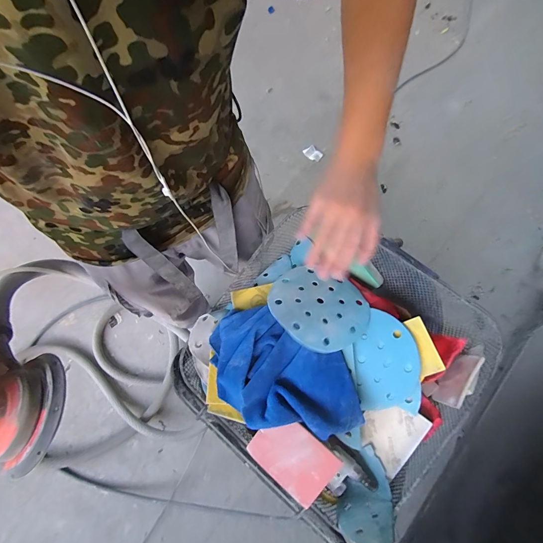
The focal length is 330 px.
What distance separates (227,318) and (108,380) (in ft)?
3.163

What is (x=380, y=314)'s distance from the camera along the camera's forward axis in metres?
0.468

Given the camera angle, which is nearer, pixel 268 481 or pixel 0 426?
pixel 0 426

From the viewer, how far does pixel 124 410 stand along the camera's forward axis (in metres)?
1.121

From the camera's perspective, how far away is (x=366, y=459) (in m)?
0.449

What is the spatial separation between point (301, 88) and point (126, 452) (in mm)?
2007

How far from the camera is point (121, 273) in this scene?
22.65 inches

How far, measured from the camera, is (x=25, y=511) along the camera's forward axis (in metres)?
1.044

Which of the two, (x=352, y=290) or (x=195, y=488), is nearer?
(x=352, y=290)

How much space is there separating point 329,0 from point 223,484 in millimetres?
2502

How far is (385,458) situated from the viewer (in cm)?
44.2

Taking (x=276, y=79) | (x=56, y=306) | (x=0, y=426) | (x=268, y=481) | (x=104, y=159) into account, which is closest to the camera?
(x=104, y=159)

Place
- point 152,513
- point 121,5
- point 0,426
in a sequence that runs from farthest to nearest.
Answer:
point 152,513
point 0,426
point 121,5

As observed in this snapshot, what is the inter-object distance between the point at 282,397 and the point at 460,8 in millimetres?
2459

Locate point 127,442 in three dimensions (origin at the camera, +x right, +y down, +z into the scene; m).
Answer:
(-0.505, 0.602, 1.120)

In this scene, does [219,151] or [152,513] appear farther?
[152,513]

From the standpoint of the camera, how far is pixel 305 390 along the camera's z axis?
43.0 cm

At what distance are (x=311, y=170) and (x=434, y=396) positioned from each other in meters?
1.327

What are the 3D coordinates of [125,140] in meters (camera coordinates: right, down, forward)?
(-0.126, -0.113, 0.284)

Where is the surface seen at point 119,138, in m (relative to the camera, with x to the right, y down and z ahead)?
(-0.128, -0.112, 0.278)

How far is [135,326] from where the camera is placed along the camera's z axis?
1291mm

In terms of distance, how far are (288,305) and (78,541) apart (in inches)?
47.11

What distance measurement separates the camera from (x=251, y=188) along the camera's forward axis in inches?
23.66
